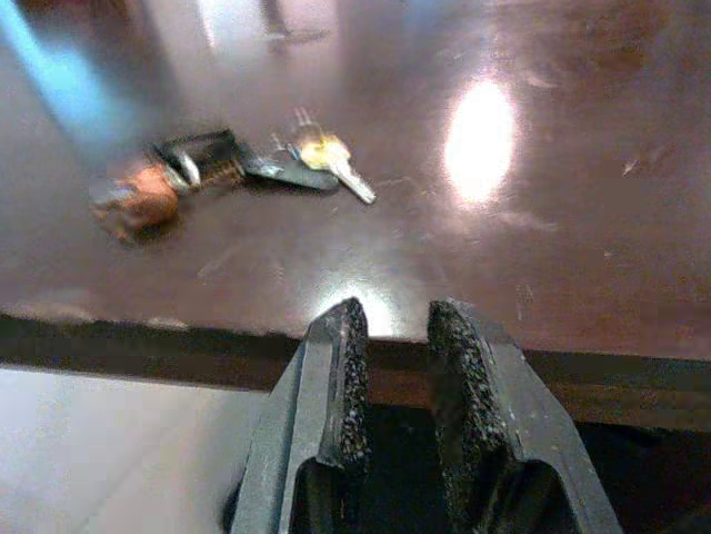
1. The surface at (127, 330) is how far from the camera?
14.6 centimeters
2. The surface at (282, 171) is how far from the camera?
19.5 centimeters
3. The surface at (277, 500) is how far from the camera?
6.1 centimeters
